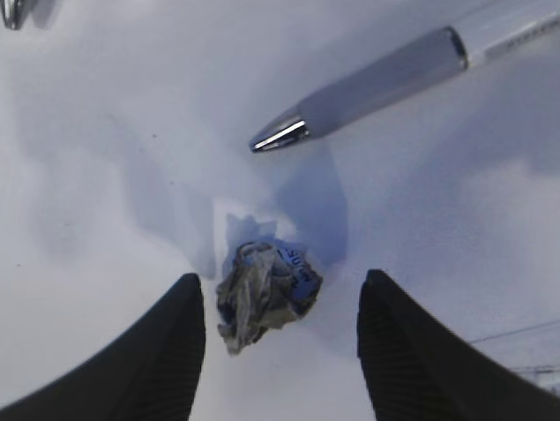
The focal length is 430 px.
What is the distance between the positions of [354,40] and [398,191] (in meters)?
0.04

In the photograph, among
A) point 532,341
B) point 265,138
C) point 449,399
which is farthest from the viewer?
point 532,341

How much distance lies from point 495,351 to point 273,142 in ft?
0.33

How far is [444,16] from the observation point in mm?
103

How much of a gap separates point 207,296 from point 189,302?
39 millimetres

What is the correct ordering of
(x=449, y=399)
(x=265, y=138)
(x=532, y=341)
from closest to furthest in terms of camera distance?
(x=449, y=399) < (x=265, y=138) < (x=532, y=341)

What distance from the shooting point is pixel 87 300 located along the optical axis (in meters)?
0.14

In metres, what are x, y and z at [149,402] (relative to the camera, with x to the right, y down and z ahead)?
(-0.023, 0.033, 0.077)

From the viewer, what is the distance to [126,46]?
0.365ft

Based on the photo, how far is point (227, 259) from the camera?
135 mm

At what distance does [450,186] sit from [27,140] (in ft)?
0.39

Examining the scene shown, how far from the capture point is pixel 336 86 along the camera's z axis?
0.347 ft

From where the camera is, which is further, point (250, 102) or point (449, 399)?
point (250, 102)

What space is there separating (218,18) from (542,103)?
0.281 ft

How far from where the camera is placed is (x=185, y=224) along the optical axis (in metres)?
0.13

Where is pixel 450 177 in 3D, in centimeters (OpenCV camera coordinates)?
(4.7, -0.9, 12.0)

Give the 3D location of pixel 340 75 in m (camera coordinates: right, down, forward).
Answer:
(0.016, -0.035, 0.110)

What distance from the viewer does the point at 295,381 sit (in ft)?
0.50

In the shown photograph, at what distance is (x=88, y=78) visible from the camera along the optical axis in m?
0.12

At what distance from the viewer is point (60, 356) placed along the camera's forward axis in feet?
0.51

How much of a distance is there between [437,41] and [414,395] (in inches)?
2.97

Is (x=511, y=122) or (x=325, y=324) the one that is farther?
(x=325, y=324)

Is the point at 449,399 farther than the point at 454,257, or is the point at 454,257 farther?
the point at 454,257
